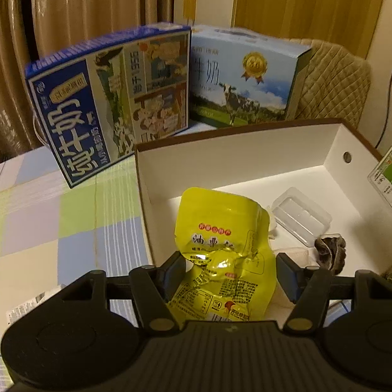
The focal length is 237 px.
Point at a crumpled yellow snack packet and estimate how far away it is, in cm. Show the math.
Position in the image: (221, 248)
Edge pixels: (220, 316), (230, 193)
Size in pixels = sqrt((230 - 220)^2 + (316 - 193)^2) = 123 px
Real size ≈ 7.8 cm
Distance from the camera = focal length * real size / size in pixels = 237 * 7.8 / 123 = 15.0 cm
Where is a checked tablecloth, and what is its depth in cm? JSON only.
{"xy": [63, 220], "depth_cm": 32.1}
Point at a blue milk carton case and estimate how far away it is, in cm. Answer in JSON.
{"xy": [111, 99], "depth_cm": 32.1}
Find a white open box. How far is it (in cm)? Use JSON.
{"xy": [331, 148], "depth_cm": 42.0}
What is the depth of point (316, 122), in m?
0.357
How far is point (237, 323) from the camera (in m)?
0.062
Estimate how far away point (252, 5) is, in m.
0.406
